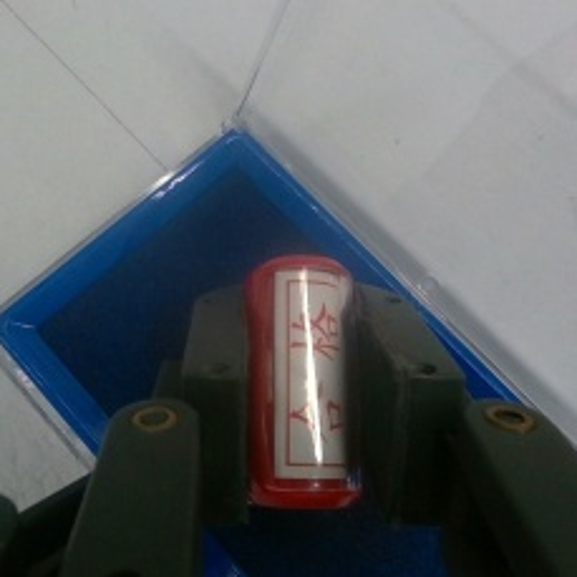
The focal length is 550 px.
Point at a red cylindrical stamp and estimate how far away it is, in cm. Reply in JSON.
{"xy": [298, 285], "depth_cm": 10.0}
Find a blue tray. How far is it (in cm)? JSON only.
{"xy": [91, 328], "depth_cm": 13.1}
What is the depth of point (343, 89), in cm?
17.1
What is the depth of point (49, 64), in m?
0.168
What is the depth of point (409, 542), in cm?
12.3
